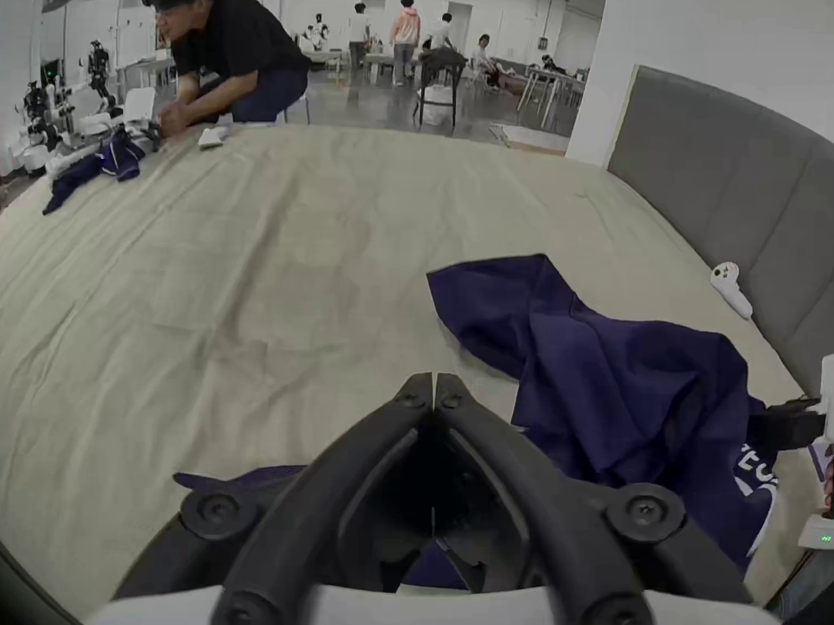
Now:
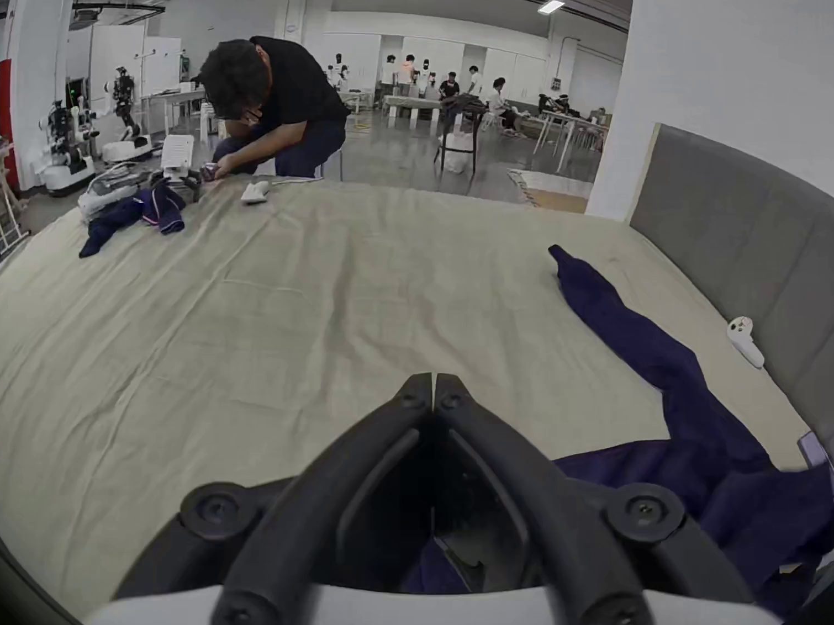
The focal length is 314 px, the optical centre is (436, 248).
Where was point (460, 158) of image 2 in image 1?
[439, 111]
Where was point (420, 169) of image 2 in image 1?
[399, 123]
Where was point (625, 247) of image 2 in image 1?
[599, 186]
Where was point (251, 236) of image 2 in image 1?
[200, 174]
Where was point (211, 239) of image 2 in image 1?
[163, 181]
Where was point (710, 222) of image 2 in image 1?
[690, 162]
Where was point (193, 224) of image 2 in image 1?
[149, 170]
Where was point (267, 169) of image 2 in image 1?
[227, 118]
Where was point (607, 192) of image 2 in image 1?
[585, 140]
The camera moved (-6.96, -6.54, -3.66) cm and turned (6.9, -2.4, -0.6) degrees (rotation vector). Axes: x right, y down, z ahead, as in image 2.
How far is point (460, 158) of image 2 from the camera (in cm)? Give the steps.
Same point in image 1: (439, 111)
Lens distortion: too large to triangulate
Depth: about 300.8 cm
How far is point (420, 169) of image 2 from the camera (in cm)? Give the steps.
Same point in image 1: (399, 123)
Lens distortion: small
Without the rotation = (399, 123) rotated by (-6.9, 2.4, 0.6) degrees = (415, 165)
Parallax in x = 415 - 420 = -5 px, too small to triangulate
Depth: about 311.6 cm
